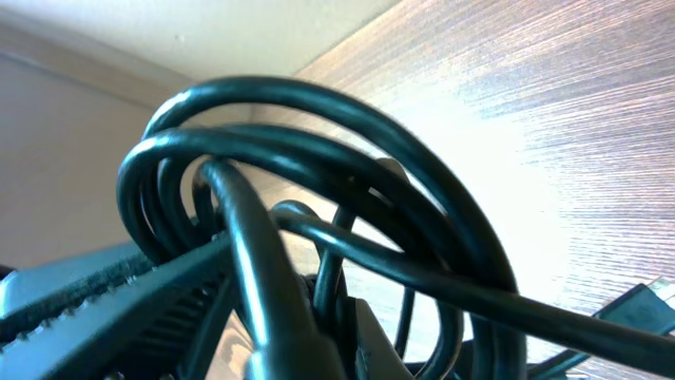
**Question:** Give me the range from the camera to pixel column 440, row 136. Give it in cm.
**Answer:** 38.8 cm

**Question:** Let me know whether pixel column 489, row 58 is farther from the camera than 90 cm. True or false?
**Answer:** false

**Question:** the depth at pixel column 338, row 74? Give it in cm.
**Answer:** 61.8 cm

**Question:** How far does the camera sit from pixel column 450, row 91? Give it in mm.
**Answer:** 392 mm

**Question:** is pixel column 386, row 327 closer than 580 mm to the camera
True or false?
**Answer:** true

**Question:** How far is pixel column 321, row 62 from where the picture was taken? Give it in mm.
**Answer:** 686 mm

